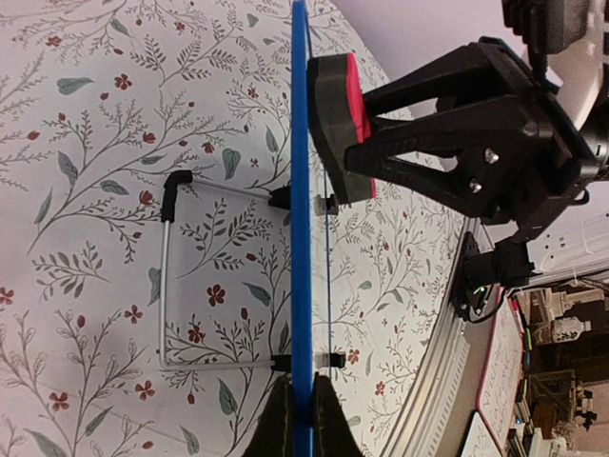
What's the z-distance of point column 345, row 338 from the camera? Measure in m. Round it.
0.32 metres
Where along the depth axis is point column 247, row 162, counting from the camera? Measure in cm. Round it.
30 centimetres
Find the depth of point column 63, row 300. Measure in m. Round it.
0.17 metres
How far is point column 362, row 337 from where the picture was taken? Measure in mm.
340 millimetres
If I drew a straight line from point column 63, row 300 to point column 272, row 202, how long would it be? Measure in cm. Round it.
20 centimetres
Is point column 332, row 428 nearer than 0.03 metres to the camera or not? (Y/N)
N
